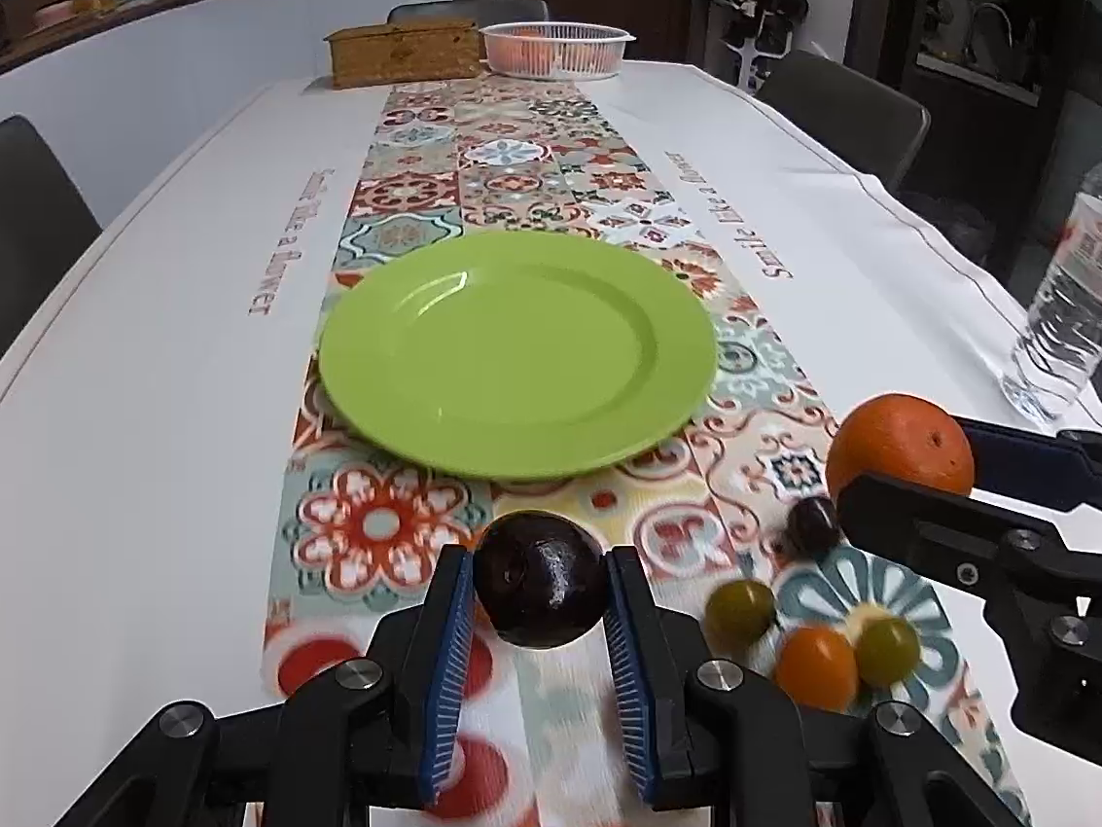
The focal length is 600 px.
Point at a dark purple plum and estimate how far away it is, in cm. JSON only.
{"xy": [540, 576], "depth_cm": 11.0}
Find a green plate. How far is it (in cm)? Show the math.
Position in the image: (515, 351)
Endpoints: (317, 356), (718, 356)
Size in the image = 718 - 317 = 401 px
Physical size ≈ 21.4 cm
Depth = focal length * physical size / size in the image = 600 * 21.4 / 401 = 32.0 cm
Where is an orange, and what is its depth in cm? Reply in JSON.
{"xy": [901, 445], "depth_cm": 12.1}
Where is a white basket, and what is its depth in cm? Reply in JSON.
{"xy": [557, 46], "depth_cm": 84.3}
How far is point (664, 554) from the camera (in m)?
0.24
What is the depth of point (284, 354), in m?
0.34
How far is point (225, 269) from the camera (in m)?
0.42
